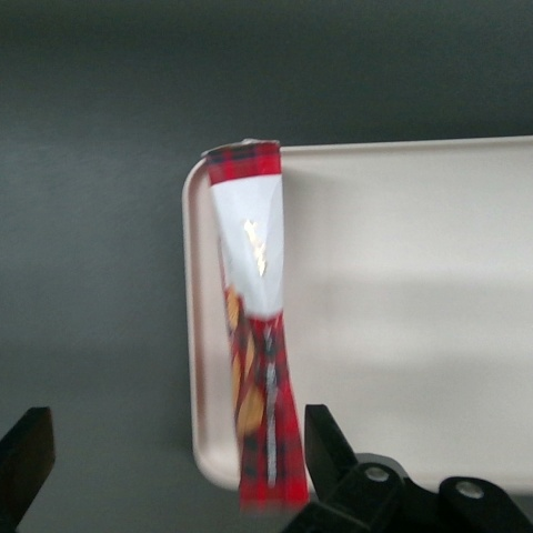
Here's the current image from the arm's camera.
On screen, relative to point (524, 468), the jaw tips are higher.
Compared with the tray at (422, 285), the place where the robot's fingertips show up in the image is lower.
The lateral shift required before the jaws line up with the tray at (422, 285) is 6.9 in right.
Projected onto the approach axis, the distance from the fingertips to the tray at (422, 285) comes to 6.4 in.
